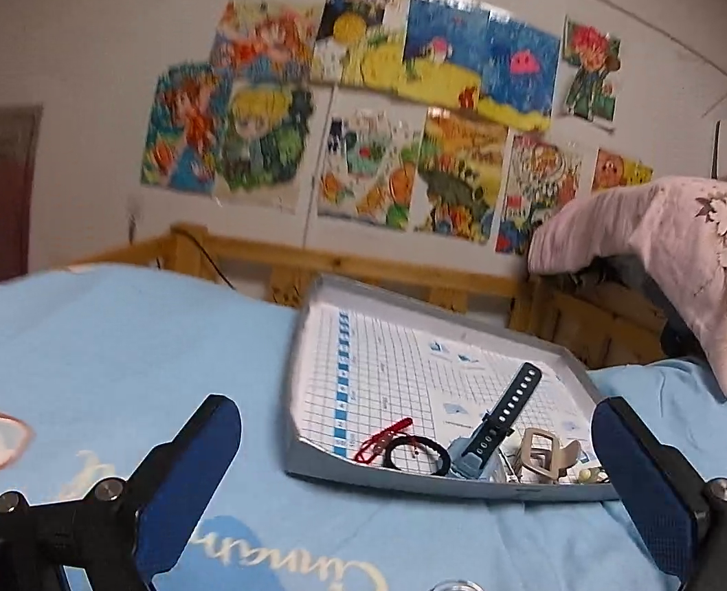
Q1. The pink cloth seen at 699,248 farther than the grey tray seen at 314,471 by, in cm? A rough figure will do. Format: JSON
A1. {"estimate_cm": 29}

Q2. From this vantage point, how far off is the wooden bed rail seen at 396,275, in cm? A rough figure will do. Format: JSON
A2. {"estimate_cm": 119}

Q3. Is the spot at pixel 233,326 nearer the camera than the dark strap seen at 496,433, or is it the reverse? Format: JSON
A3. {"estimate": "dark strap seen at 496,433"}

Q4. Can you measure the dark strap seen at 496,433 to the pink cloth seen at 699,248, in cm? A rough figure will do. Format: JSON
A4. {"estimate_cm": 58}

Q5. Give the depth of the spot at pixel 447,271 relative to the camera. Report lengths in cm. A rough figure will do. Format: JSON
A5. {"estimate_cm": 122}

